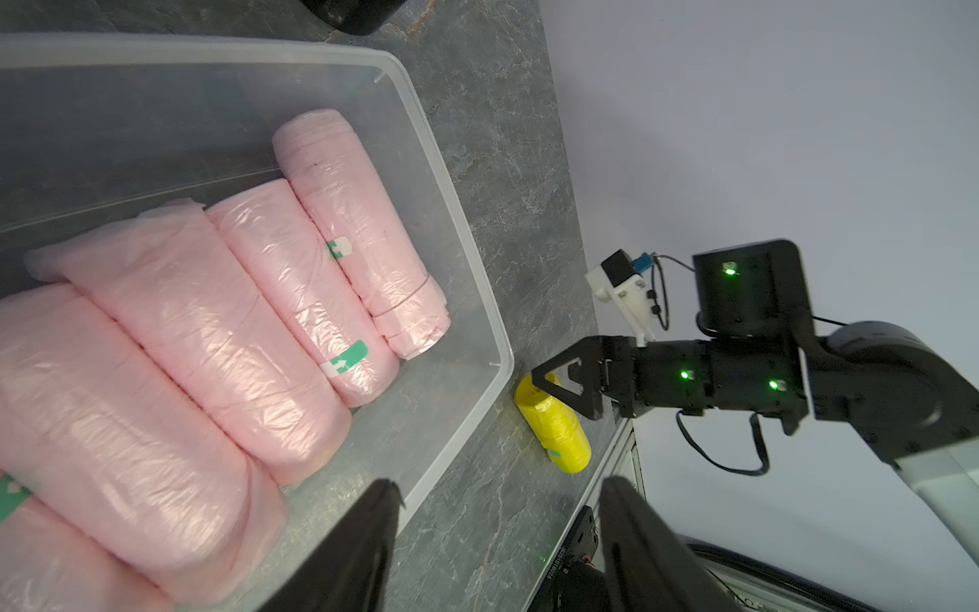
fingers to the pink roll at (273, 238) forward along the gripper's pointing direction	10.4 cm.
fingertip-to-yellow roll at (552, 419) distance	30.1 cm.
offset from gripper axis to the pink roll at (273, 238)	Left by 11.0 cm, then up by 3.7 cm.
